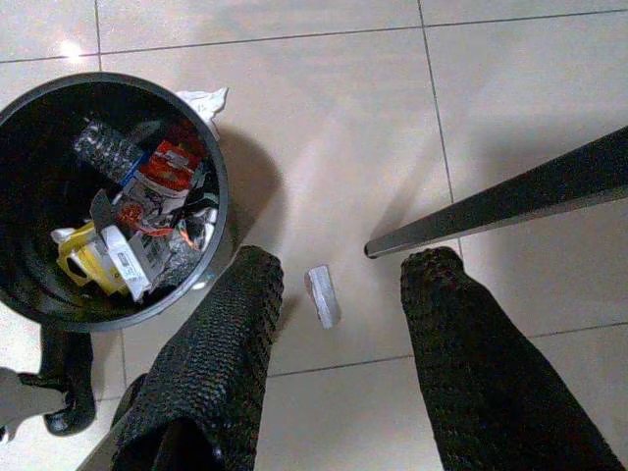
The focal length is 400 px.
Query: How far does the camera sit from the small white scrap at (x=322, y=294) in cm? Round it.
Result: About 59 centimetres.
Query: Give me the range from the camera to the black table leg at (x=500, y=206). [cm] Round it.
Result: About 22 centimetres.
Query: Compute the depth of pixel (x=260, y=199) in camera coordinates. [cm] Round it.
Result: About 62 centimetres.
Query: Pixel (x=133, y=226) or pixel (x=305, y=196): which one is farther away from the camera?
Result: Pixel (x=305, y=196).
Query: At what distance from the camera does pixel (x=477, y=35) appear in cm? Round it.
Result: About 67 centimetres.
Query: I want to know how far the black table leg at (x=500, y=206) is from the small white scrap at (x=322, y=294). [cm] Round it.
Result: About 39 centimetres.
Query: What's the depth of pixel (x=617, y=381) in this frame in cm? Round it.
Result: About 62 centimetres.
